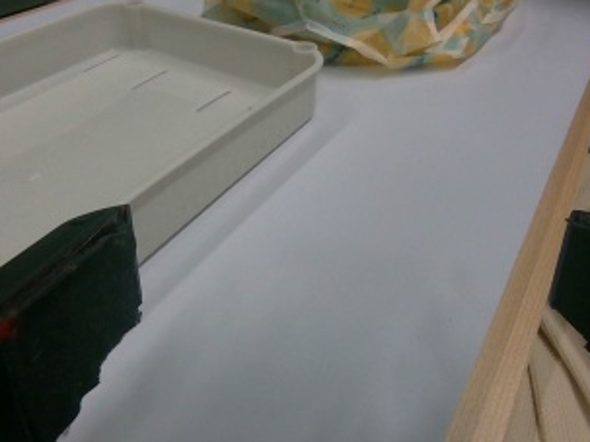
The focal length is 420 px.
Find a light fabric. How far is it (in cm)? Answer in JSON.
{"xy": [398, 20], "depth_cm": 32.8}
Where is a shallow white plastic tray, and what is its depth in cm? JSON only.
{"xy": [123, 106], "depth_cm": 29.1}
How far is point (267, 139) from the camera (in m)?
0.245
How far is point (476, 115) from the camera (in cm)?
28.6
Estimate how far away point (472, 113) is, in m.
0.288
